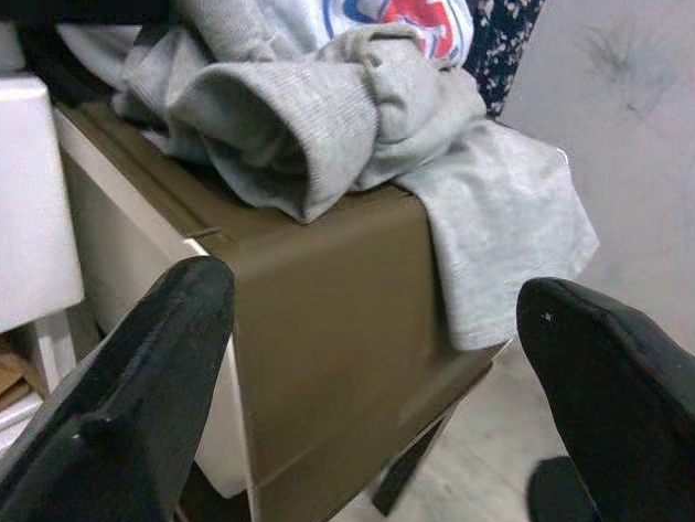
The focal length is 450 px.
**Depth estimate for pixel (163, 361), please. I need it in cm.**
6.2 centimetres

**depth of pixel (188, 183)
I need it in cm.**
19.0 centimetres

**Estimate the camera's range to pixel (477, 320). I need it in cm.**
27.4 centimetres

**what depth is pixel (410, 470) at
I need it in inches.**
28.9 inches

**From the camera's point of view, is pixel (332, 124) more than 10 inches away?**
No

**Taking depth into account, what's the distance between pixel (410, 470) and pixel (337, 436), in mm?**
547 millimetres

